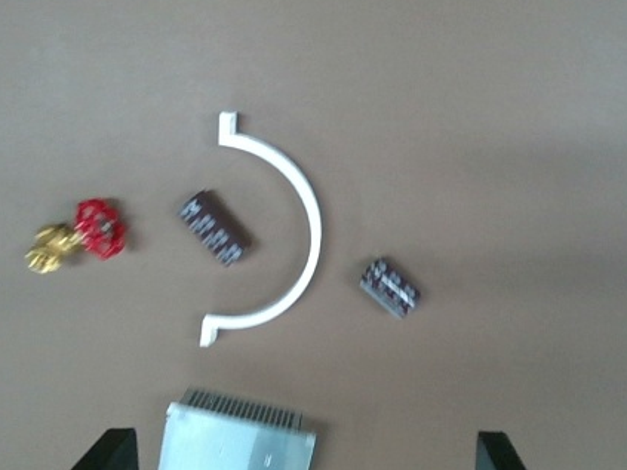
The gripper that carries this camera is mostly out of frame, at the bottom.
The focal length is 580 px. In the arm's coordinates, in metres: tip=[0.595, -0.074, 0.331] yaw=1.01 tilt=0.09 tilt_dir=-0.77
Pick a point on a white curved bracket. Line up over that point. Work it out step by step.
White curved bracket: at (230, 138)
Where the gripper would land: (337, 249)
Error right in the picture ≈ -0.083 m
Error up in the picture ≈ 0.097 m
Picture right, in the arm's axes = (cos(yaw), sin(yaw)) = (cos(1.01), sin(1.01)) = (0.532, 0.847)
Picture up, in the arm's axes = (-sin(yaw), cos(yaw)) = (-0.847, 0.532)
Move = error right * picture right + error up * picture up = -0.083 * (0.532, 0.847) + 0.097 * (-0.847, 0.532) = (-0.126, -0.019) m
Goal = tip + move = (0.595, -0.074) + (-0.126, -0.019) = (0.469, -0.093) m
Length of the move = sqrt((-0.126)^2 + (-0.019)^2) = 0.127 m
Already lined up (within 0.02 m)? 0.127 >= 0.02, so no
